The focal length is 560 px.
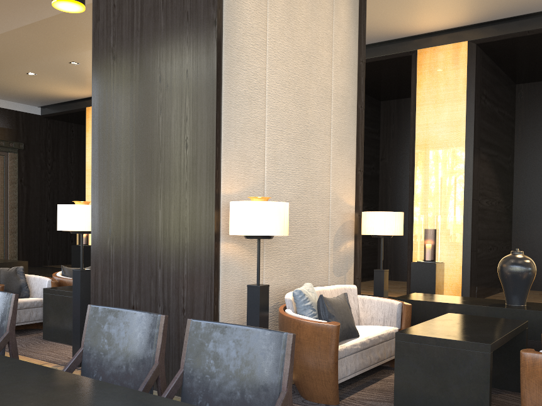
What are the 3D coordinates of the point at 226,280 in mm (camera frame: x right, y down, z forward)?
(-296, 522, 3723)

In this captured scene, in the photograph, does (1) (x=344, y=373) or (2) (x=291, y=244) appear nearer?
(1) (x=344, y=373)

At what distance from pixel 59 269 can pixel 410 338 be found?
12.9m

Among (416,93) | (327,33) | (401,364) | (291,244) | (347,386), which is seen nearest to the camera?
(401,364)

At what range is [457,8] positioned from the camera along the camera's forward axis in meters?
8.25

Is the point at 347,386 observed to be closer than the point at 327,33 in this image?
Yes

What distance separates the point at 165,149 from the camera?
3887 mm

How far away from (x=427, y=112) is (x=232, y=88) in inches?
245

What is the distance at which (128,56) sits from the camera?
4.15 m

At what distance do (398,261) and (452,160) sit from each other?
4060mm

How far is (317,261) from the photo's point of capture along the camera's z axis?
4680mm

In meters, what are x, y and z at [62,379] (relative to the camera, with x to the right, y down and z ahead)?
(-0.61, 0.52, 1.62)

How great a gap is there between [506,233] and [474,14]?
14.3ft

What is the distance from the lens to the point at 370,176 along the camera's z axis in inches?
493

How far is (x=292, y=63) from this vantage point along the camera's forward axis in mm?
4402

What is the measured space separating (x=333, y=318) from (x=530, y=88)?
920 centimetres

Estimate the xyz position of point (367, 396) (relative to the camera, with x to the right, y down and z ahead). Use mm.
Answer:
(663, 1336, 3736)

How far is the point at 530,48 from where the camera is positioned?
9.07m

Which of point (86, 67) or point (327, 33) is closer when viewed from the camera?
point (327, 33)

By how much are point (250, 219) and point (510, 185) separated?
9019 millimetres

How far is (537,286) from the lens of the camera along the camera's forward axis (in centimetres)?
1078

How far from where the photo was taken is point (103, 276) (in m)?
4.22

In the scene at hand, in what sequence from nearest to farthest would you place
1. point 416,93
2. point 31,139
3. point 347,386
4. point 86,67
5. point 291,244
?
1. point 347,386
2. point 291,244
3. point 416,93
4. point 86,67
5. point 31,139
